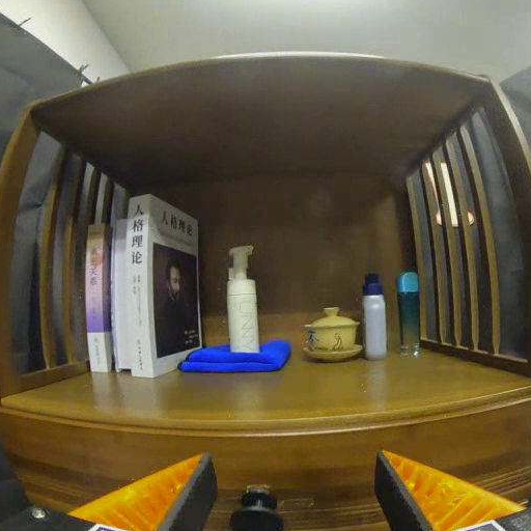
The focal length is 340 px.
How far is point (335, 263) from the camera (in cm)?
60.5
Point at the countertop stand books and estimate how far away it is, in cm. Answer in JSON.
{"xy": [154, 286], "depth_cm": 41.0}
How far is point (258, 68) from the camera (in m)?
0.274
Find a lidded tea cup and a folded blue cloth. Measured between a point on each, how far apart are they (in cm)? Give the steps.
Lidded tea cup: pixel (333, 334), depth ~ 46.8 cm
Folded blue cloth: pixel (234, 358), depth ~ 43.7 cm
Difference in the image plane ~ 13.6 cm
Depth difference = 46.8 - 43.7 = 3.1 cm
Straight-line distance = sqrt(difference in the image plane**2 + depth difference**2) = sqrt(13.6**2 + 3.1**2) = 13.9 cm
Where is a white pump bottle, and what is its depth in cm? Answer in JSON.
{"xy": [242, 301], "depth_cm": 49.0}
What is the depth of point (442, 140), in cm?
41.4
